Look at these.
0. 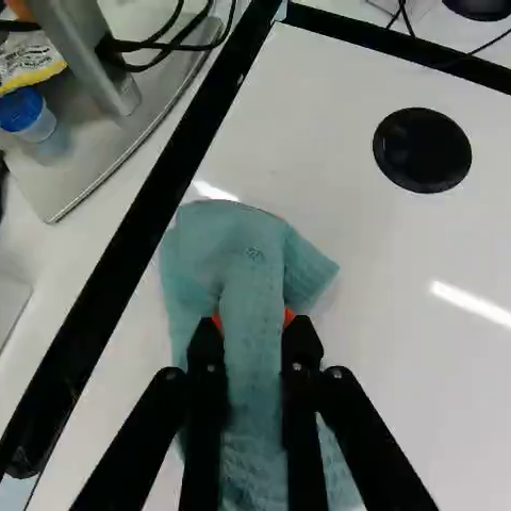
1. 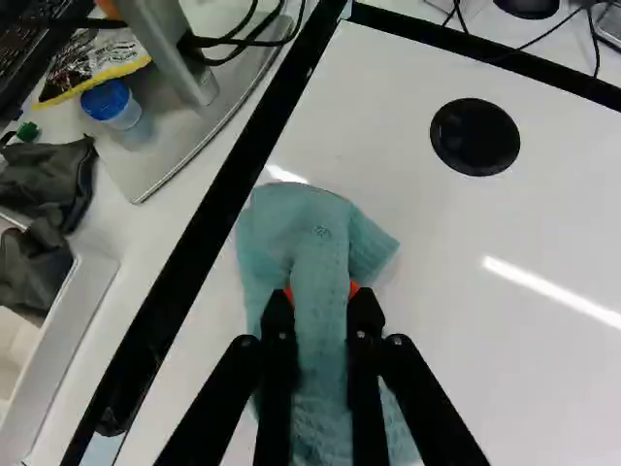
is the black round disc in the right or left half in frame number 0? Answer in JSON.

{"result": "right"}

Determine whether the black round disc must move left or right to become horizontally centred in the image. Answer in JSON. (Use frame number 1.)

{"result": "left"}

